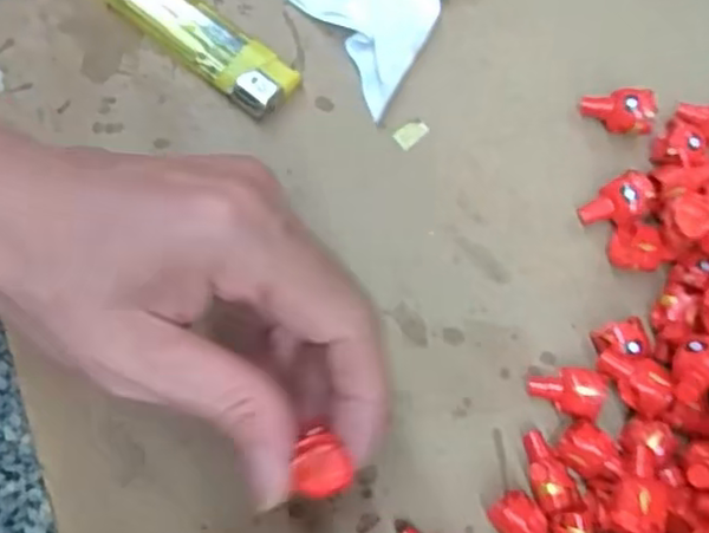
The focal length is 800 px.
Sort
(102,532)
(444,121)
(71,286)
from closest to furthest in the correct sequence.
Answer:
(71,286)
(102,532)
(444,121)

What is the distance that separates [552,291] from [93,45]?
0.632 feet

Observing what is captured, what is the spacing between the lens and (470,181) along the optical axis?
0.293m

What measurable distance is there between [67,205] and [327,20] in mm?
141

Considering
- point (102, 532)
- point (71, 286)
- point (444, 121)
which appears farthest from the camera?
point (444, 121)

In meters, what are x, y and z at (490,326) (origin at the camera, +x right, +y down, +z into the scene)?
(0.048, 0.021, 0.279)

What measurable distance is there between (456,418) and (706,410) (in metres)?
0.082

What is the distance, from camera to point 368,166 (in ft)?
0.957

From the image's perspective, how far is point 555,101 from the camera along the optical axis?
0.981 feet

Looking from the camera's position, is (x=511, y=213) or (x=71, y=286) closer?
(x=71, y=286)

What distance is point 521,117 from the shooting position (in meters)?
0.299

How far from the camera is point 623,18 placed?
1.012 ft

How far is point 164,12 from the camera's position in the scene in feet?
0.956

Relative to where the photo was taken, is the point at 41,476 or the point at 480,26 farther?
the point at 480,26

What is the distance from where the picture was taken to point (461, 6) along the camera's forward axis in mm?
305

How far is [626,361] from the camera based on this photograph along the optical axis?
0.263 m

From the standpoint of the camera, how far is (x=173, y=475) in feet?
0.882

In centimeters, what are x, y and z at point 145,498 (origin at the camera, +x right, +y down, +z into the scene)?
(-7.0, 7.7, 26.8)

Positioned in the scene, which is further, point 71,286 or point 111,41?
point 111,41

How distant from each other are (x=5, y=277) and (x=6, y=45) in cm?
14.5

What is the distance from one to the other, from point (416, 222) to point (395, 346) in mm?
46

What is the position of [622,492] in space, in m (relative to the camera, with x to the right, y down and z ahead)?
(0.082, 0.069, 0.244)

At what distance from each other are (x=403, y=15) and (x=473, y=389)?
0.452 ft
